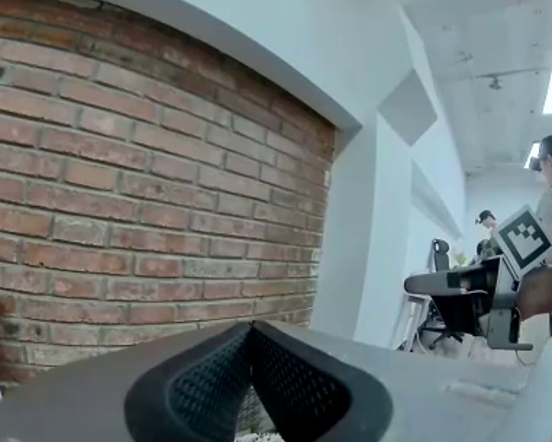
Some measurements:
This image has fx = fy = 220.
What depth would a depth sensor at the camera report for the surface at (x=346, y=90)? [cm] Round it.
70

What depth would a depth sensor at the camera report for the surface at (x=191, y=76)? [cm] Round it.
49

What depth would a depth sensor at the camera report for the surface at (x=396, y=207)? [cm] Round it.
89

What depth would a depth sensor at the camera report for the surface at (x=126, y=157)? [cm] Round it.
41

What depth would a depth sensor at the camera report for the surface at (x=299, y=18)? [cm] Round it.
54

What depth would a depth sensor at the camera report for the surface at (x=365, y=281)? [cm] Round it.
74

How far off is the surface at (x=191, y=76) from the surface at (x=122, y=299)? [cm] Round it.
59

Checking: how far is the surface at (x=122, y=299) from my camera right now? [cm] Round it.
42

